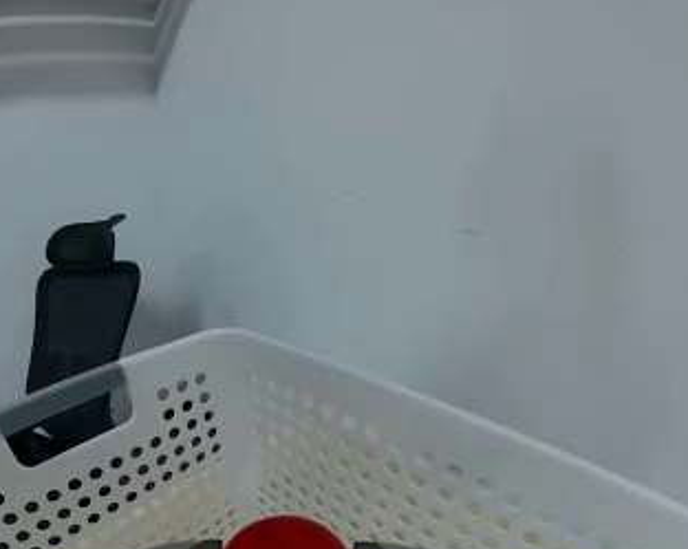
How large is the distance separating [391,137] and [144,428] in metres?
0.676

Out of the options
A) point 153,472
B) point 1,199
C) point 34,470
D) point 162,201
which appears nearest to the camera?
point 34,470

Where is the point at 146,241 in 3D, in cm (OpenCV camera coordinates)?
(-83.1, -18.0, 131.5)

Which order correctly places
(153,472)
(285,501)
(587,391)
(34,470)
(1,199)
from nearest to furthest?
1. (34,470)
2. (153,472)
3. (285,501)
4. (587,391)
5. (1,199)

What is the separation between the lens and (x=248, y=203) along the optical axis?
99.2cm

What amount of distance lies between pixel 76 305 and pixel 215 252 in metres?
0.496

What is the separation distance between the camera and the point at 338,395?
6.92 inches

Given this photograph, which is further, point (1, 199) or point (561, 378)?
point (1, 199)

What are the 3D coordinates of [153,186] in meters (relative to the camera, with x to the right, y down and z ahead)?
(-0.786, -0.413, 1.317)

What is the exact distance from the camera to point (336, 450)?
0.179 metres

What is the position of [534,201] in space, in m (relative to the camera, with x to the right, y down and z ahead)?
(0.315, -0.132, 0.548)

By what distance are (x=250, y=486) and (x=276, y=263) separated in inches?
29.91

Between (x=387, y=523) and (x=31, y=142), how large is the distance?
1533 millimetres

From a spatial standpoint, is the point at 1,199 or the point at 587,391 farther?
the point at 1,199

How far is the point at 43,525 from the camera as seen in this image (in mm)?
112

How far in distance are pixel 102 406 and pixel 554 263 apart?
1.082 m

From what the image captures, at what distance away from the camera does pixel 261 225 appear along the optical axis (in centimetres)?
97.3

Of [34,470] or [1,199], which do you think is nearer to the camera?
[34,470]

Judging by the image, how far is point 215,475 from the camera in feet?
0.712

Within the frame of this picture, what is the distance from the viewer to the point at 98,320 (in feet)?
2.594

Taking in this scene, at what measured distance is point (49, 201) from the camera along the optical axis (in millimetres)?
1006

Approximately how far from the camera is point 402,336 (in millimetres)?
728

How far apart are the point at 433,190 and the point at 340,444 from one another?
0.569 meters
